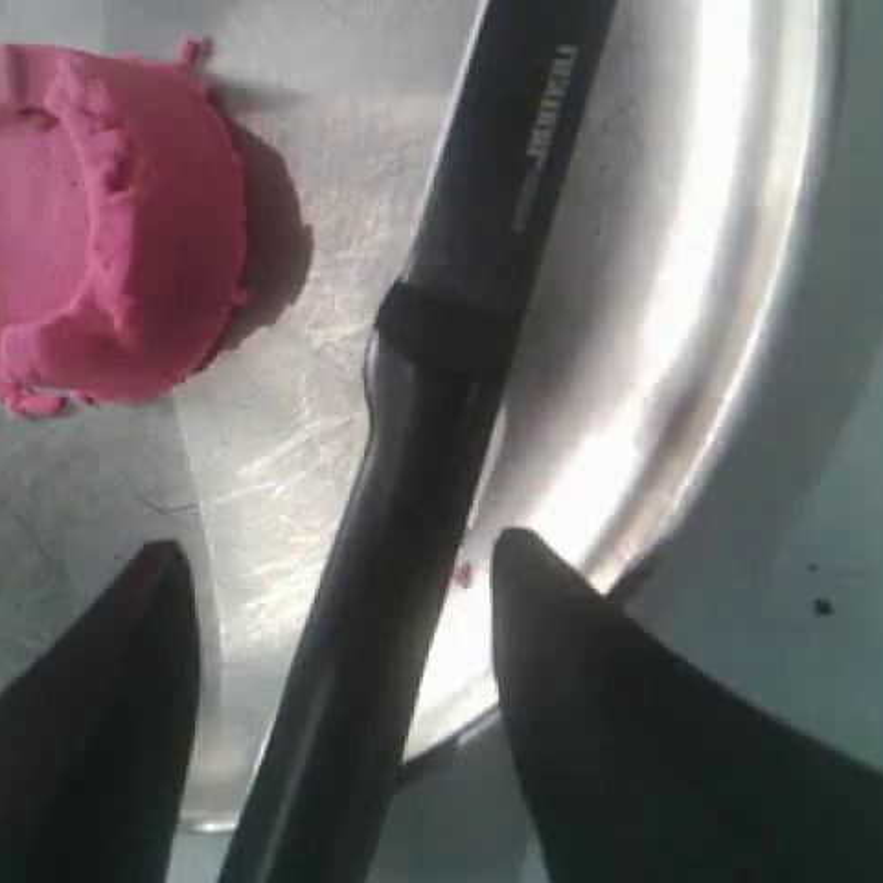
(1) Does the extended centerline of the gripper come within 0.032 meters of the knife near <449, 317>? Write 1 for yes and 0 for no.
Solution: 0
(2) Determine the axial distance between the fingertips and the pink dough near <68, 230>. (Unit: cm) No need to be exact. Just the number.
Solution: 6
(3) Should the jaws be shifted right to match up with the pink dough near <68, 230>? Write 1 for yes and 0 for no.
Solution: 0
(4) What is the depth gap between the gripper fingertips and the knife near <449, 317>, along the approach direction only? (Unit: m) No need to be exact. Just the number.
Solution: 0.02
